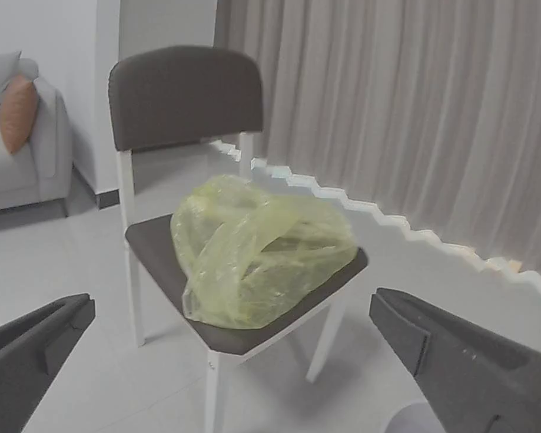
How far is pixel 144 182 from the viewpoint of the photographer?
1774mm

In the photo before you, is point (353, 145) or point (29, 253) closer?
point (29, 253)

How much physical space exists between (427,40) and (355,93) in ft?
1.670

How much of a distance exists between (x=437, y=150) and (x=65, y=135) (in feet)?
5.736

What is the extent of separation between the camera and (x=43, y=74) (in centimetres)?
139.3

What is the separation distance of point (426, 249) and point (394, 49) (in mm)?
1042

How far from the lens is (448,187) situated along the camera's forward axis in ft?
4.812

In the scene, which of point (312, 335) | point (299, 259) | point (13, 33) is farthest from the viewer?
point (13, 33)

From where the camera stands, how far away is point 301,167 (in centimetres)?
206.7

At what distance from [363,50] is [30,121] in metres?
1.733

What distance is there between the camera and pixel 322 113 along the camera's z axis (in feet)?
6.082

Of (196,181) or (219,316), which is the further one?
(196,181)

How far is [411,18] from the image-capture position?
1.297 metres

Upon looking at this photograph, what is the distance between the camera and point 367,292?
46.65 inches

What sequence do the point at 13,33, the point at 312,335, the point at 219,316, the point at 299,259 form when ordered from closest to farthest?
1. the point at 219,316
2. the point at 299,259
3. the point at 312,335
4. the point at 13,33

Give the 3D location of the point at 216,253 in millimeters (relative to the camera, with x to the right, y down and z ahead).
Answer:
(-75, 53, 430)

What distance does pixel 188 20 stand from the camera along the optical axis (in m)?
1.960

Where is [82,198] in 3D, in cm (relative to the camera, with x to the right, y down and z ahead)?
(-102.6, -6.5, 148.6)

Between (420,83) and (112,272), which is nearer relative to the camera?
(112,272)

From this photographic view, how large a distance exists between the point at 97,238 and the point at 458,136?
5.775ft

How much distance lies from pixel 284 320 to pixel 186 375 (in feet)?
1.606

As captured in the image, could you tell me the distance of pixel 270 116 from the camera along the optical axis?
2.069m

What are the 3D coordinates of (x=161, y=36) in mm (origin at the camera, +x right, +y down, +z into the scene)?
(-783, -1304, 1867)
